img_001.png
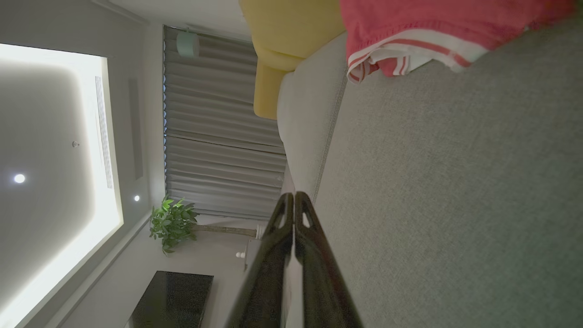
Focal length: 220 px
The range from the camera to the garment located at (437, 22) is 0.4 feet.
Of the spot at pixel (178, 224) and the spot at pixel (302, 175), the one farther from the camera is the spot at pixel (178, 224).
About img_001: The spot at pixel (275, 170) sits 13.1 feet from the camera.
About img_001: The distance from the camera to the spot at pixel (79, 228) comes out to 8.6 feet.
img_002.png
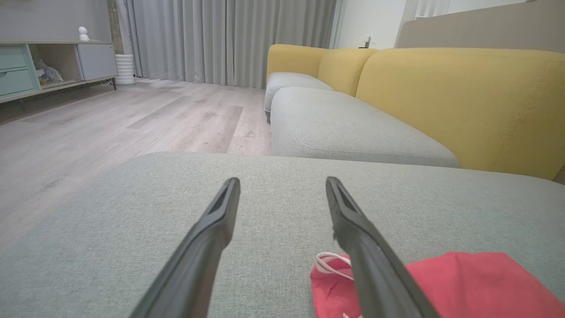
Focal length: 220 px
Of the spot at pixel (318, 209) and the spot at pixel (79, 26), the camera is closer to the spot at pixel (318, 209).
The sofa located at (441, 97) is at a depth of 2.7 feet.
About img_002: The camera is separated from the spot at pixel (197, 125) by 5.3 feet.
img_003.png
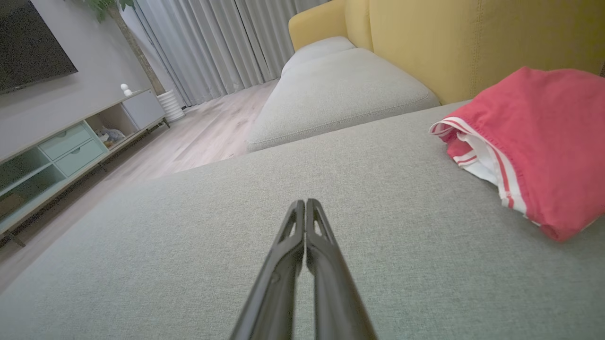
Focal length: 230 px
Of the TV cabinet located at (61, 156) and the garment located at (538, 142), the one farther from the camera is the TV cabinet.
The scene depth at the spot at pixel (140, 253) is 1.0 feet.
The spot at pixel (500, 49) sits 1.5 feet from the camera.
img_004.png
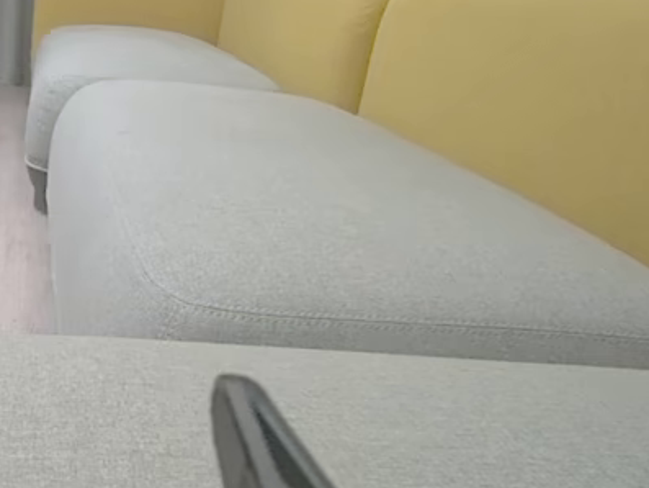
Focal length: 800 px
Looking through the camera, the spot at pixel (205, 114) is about 4.1 feet away.
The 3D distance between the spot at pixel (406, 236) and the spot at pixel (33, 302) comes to 2.6 feet.
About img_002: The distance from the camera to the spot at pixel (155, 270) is 0.6 feet.
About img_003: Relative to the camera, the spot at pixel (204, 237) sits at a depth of 1.0 feet.
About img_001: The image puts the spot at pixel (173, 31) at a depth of 10.1 feet.
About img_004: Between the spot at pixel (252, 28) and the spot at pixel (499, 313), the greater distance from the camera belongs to the spot at pixel (252, 28).
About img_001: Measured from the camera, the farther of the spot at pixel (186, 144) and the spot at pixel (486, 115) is the spot at pixel (186, 144).
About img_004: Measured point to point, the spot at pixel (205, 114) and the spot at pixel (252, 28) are 4.3 feet apart.
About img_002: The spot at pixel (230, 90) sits 9.9 feet from the camera.
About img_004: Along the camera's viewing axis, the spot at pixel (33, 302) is 4.4 feet out.
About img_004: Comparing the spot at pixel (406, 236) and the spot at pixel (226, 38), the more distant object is the spot at pixel (226, 38).
